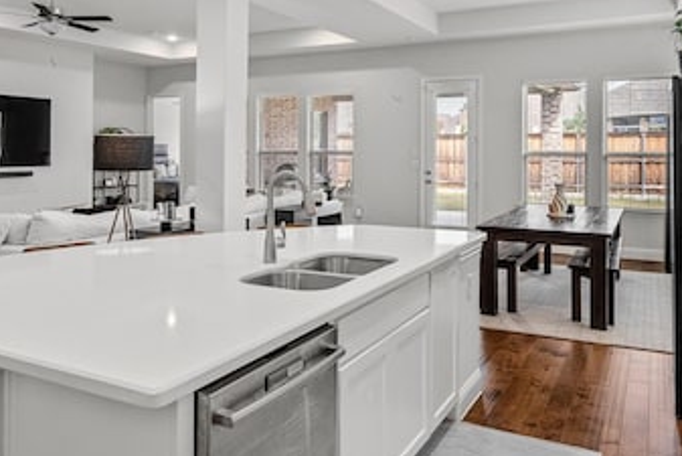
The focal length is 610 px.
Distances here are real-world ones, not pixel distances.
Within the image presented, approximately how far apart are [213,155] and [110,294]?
2.91 metres

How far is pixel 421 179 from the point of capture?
797 cm

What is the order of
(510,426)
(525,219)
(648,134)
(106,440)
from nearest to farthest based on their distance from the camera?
(106,440) < (510,426) < (525,219) < (648,134)

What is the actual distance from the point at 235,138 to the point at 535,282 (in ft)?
9.94

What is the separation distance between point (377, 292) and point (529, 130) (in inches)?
233

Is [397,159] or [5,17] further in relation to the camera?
[397,159]

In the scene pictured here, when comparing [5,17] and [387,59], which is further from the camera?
[387,59]

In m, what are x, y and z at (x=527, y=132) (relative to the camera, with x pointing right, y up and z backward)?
(2.27, 1.17, -7.25)

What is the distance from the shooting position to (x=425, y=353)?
2463 mm

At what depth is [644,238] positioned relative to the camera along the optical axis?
6.77m

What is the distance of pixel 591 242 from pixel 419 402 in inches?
89.6

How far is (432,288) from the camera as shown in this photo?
2.52m

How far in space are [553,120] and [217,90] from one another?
436 centimetres

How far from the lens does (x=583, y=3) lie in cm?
631

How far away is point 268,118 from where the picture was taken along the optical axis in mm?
9139

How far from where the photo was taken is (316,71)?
8.61 m

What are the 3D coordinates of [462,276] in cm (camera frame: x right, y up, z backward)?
(57, -22, -289)

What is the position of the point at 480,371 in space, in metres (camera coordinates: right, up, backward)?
(0.74, -0.75, -3.33)

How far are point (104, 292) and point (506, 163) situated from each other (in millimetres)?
6265

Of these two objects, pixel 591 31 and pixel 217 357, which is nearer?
pixel 217 357

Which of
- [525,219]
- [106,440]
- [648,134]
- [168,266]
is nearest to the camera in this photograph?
[106,440]

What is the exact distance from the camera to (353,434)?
75.1 inches

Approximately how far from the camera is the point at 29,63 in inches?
302
